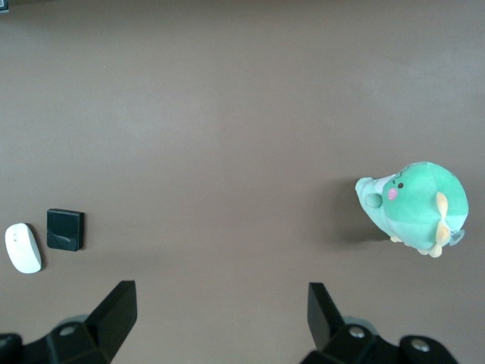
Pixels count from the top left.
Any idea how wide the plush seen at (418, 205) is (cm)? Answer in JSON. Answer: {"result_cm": 14.2}
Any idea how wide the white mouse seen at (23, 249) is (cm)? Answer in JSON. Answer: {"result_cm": 6.5}
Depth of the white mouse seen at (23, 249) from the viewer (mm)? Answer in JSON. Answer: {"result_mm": 631}
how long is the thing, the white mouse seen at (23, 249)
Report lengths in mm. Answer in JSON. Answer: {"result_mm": 113}
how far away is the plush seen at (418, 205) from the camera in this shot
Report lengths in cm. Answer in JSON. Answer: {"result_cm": 38.2}
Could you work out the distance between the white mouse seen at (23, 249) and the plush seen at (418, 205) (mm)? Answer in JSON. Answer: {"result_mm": 761}
